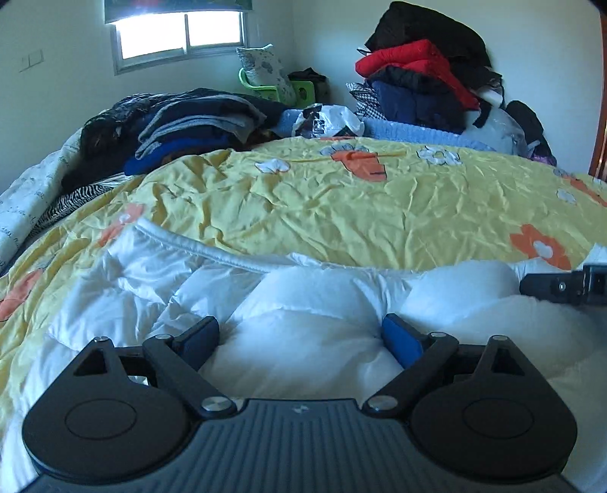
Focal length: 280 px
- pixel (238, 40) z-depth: 1.80 meters
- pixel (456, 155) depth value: 0.51 meters
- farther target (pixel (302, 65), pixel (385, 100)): pixel (302, 65)
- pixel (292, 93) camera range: 1.87 meters
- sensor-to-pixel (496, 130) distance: 1.19 meters
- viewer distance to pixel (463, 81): 1.16 meters
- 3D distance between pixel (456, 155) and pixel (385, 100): 0.92 meters
